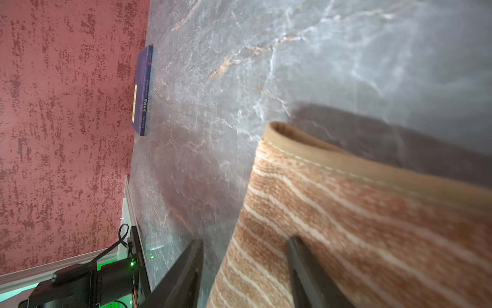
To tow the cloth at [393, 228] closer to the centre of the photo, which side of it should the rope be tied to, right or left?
left
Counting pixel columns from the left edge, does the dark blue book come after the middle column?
no
